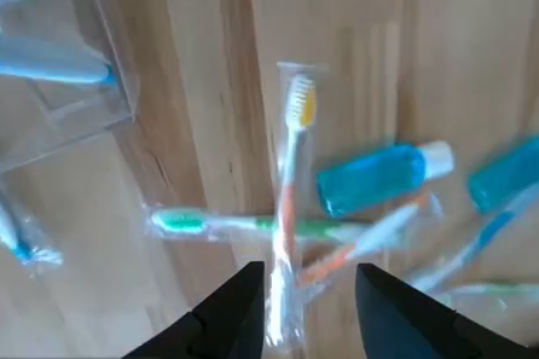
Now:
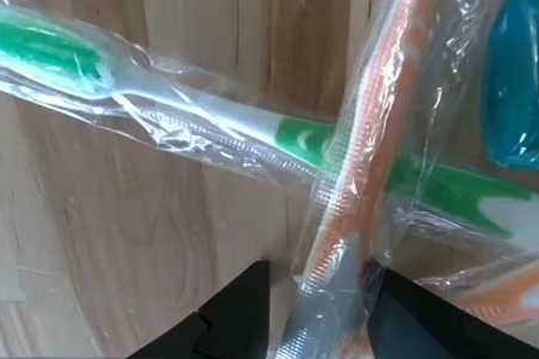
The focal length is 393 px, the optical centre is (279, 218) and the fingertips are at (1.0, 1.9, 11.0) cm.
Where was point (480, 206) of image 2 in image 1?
[325, 232]
